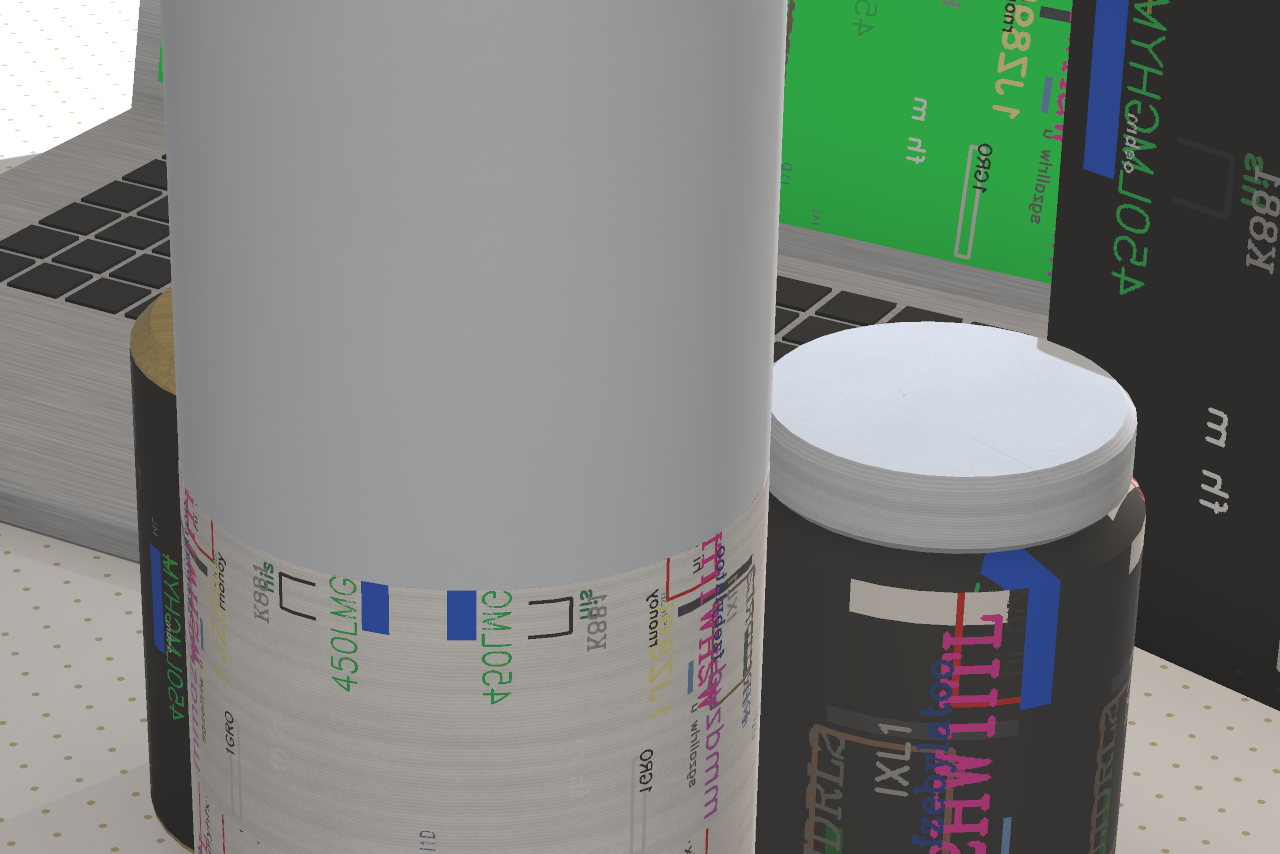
Prompt: depth of the jar seen at x=946, y=596
[A] 62.0 centimeters
[B] 118.8 centimeters
[C] 32.4 centimeters
[D] 227.4 centimeters
Response: A

Prompt: How far is pixel x=627, y=107 from where the picture was taken?
[A] 27.5 centimeters
[B] 80.0 centimeters
[C] 46.9 centimeters
Response: C

Prompt: the camera and pixel x=184, y=702 less than 90 centimeters apart?
[A] No
[B] Yes
Response: B

Prompt: What's the distance from my viewpoint to pixel x=761, y=647?
[A] 54.3 centimeters
[B] 100.4 centimeters
Response: A

